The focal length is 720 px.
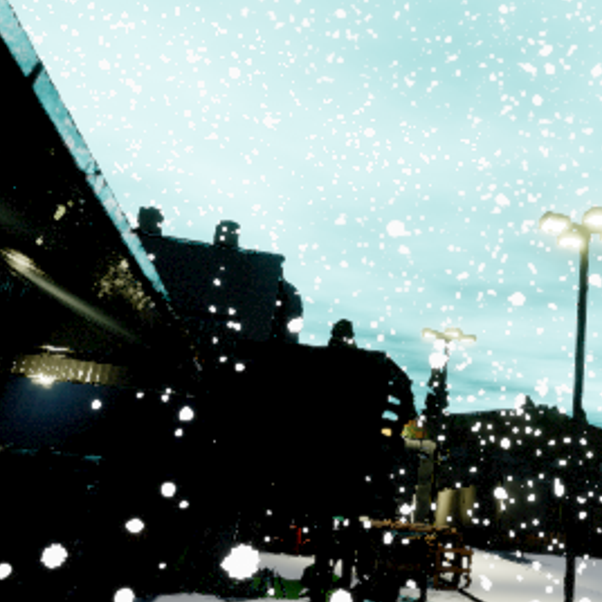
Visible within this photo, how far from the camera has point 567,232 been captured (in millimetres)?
18191

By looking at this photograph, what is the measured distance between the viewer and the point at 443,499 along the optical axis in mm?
49579

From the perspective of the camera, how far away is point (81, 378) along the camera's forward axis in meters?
24.4

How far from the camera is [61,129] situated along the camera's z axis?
6.49 metres

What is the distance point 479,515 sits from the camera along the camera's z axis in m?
40.4

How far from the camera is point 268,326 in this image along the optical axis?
24.7 m

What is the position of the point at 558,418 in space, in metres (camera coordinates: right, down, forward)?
(20.20, 9.21, 52.91)

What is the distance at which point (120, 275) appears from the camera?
11.6 metres

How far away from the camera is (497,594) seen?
21241 millimetres

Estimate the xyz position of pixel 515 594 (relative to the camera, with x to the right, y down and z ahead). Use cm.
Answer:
(677, 907, 2151)

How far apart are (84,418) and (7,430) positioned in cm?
205

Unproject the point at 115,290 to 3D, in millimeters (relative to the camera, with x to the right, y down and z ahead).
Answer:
(-2999, -192, 13686)

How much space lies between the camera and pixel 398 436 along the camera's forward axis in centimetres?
1009
